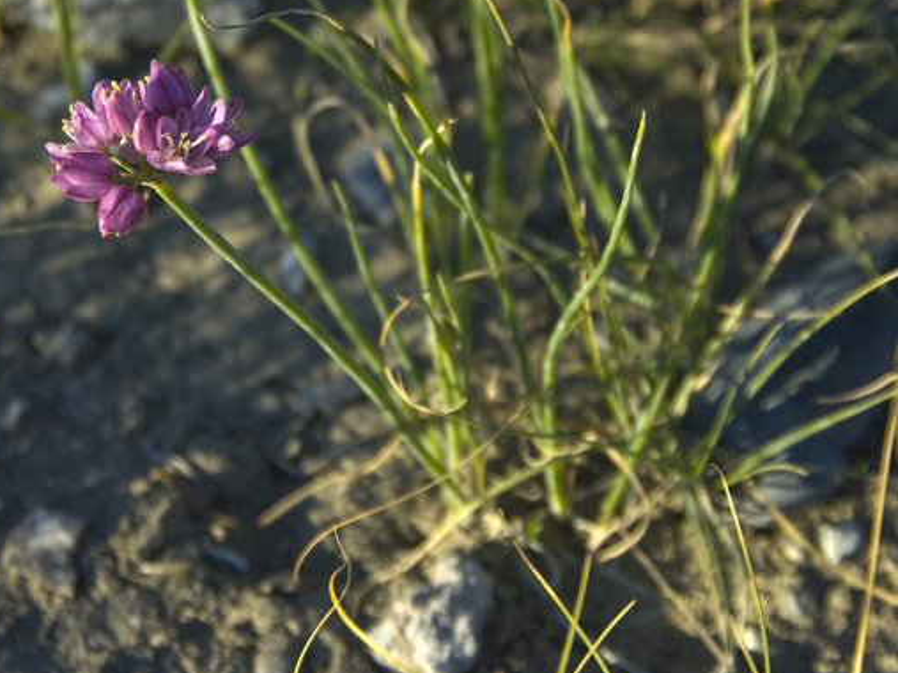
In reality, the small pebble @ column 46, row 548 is 1.5 cm wide.
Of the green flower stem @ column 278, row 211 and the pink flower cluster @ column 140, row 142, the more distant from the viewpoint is the green flower stem.
